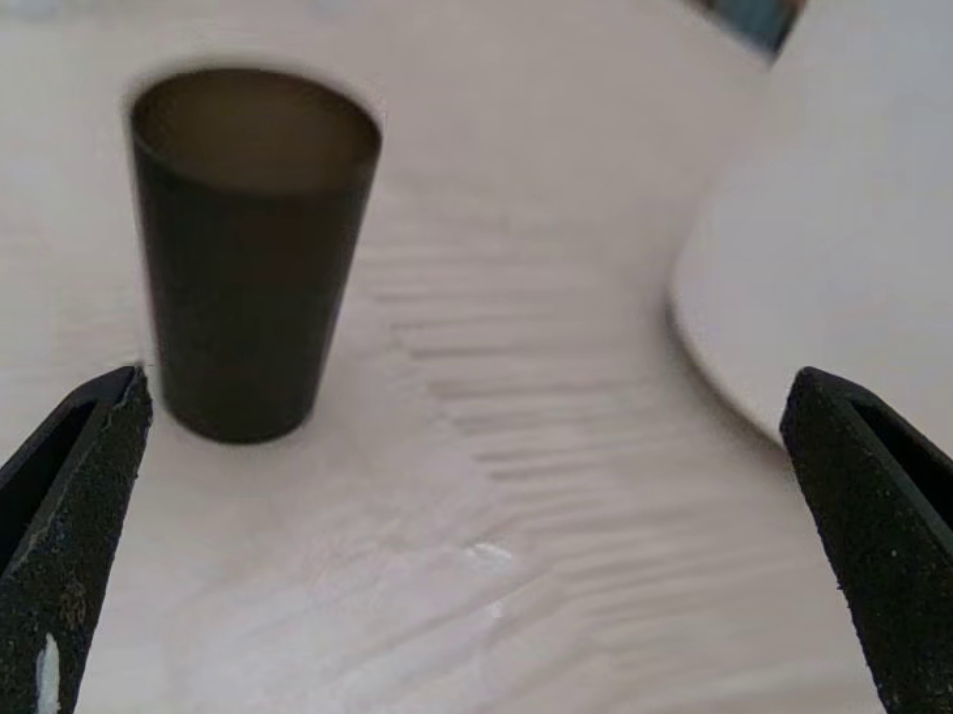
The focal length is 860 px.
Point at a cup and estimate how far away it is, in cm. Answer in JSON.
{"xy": [254, 250], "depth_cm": 25.0}
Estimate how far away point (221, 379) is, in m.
0.290
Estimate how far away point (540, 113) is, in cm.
55.8
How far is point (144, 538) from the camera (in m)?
0.280
